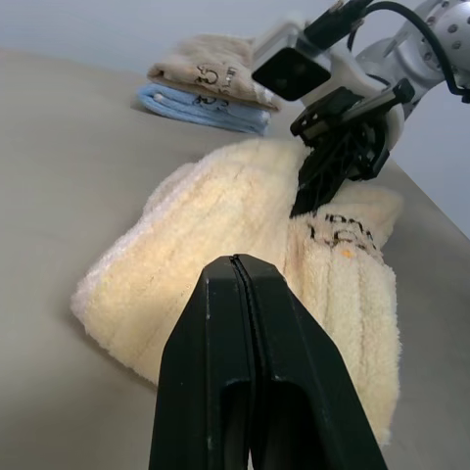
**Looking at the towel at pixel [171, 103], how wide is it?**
2.9 cm

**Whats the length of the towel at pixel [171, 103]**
15.2 cm

